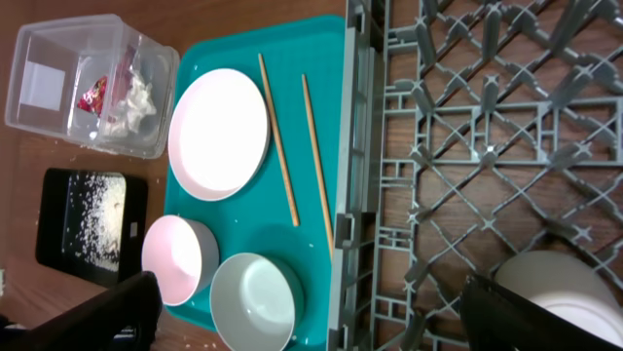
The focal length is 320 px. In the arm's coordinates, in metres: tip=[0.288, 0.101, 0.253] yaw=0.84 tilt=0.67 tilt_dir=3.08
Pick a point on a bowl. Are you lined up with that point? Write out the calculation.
Bowl: at (180, 247)
Spot straight below the gripper: (419, 227)
Error right in the picture ≈ -0.332 m
Error up in the picture ≈ -0.043 m
Picture right, in the arm's axes = (cos(yaw), sin(yaw)) = (cos(0.84), sin(0.84)) = (0.667, 0.745)
Picture up, in the arm's axes = (-sin(yaw), cos(yaw)) = (-0.745, 0.667)
Move = error right * picture right + error up * picture up = -0.332 * (0.667, 0.745) + (-0.043) * (-0.745, 0.667) = (-0.189, -0.276) m
Goal = tip + move = (0.288, 0.101) + (-0.189, -0.276) = (0.099, -0.175) m
Length of the move = sqrt((-0.189)^2 + (-0.276)^2) = 0.335 m
Lined up (within 0.02 m)? 0.335 >= 0.02, so no
